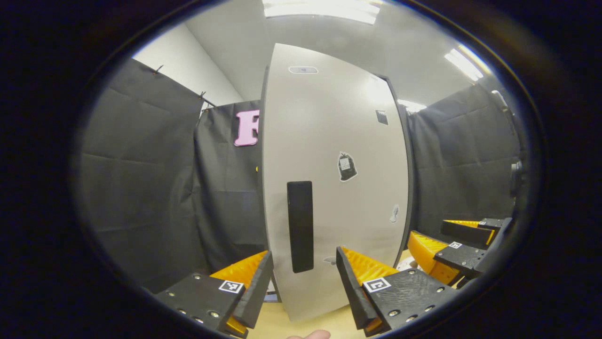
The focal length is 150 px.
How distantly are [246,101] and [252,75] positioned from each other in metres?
0.572

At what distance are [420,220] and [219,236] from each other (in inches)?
19.62

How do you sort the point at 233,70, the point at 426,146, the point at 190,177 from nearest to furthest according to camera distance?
the point at 190,177 → the point at 426,146 → the point at 233,70

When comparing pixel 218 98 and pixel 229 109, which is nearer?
pixel 229 109

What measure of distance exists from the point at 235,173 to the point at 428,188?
482mm

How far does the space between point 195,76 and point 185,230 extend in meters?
0.627

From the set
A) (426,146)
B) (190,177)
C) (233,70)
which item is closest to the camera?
(190,177)

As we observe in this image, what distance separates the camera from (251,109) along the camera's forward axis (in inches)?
11.59

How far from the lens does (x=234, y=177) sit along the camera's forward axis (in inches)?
10.09

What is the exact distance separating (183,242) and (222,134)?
26.1cm

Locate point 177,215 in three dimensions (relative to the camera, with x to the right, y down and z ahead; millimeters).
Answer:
(-220, 88, 191)

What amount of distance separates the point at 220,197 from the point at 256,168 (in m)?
0.090

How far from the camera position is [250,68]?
0.589m

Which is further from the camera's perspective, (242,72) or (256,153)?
(242,72)

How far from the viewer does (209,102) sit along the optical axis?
0.323m

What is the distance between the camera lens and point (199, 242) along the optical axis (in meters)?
0.215

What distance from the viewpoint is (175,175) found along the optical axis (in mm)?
205

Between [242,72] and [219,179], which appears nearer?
[219,179]

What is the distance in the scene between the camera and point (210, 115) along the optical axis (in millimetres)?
292

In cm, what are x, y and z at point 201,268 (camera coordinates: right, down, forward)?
(-20.1, 22.4, 19.5)

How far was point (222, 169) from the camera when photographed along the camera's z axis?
25.7cm

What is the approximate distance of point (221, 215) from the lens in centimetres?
23.5

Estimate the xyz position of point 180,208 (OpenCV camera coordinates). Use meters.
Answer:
(-0.216, 0.076, 0.200)
